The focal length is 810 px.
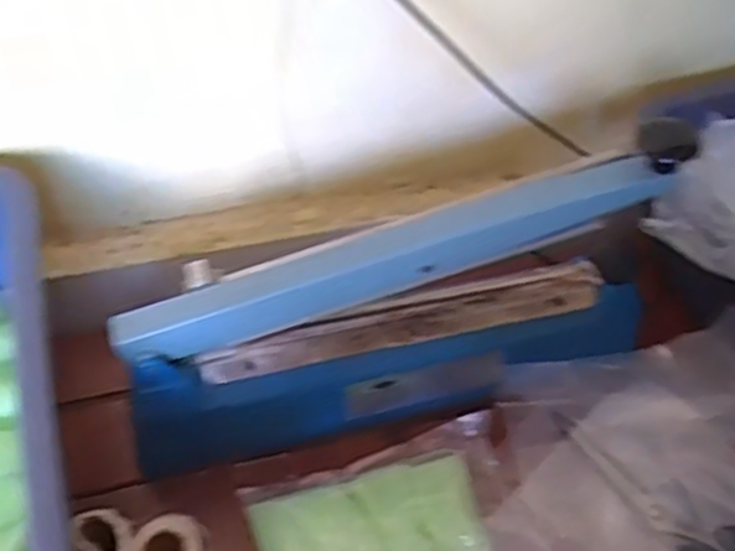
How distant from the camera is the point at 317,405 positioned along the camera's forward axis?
58.4cm

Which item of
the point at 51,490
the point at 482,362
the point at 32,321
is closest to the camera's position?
the point at 51,490

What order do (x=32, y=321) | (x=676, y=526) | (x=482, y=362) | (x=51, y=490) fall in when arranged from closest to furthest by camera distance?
(x=51, y=490) → (x=32, y=321) → (x=676, y=526) → (x=482, y=362)

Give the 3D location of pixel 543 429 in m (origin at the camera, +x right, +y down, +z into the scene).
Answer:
(0.137, 0.120, 0.618)

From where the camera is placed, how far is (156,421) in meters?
0.558

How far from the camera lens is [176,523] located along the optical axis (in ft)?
1.740

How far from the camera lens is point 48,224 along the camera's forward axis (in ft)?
2.186

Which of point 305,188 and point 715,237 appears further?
point 305,188

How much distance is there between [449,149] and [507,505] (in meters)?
0.329

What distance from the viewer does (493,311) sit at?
612 mm

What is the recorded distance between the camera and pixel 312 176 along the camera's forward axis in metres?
0.715

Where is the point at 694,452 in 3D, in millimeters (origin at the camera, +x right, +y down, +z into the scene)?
(241, 131, 578)

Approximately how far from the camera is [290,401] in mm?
579

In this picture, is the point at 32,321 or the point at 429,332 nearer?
the point at 32,321

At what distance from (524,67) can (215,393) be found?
38.1 cm

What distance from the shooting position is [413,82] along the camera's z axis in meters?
0.707

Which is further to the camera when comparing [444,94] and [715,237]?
[444,94]

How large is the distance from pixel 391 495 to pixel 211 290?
186 millimetres

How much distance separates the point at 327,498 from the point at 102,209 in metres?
0.302

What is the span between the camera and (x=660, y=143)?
1.779 feet

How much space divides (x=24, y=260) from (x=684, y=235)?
0.453 m

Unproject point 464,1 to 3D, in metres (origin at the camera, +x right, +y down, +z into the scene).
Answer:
(0.077, -0.218, 0.646)

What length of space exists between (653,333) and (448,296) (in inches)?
8.82
